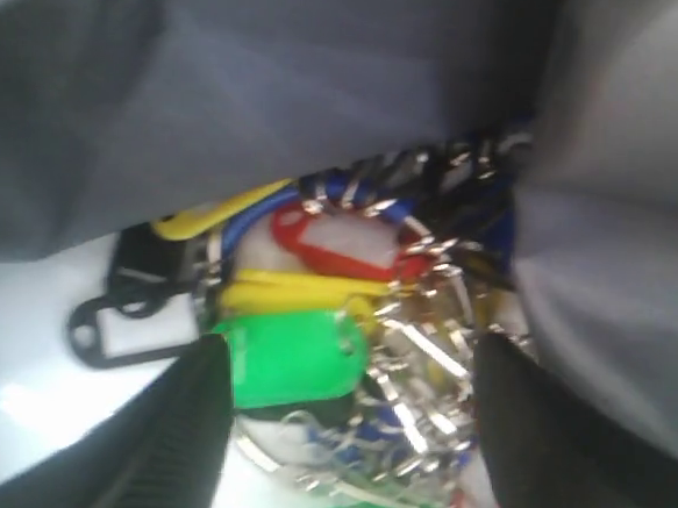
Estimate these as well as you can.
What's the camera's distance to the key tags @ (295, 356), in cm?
15.7
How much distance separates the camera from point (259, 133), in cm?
12.1
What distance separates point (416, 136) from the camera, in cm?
12.9
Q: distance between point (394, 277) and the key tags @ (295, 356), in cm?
3.5
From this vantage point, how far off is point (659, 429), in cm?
12.4
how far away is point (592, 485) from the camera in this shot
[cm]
7.2
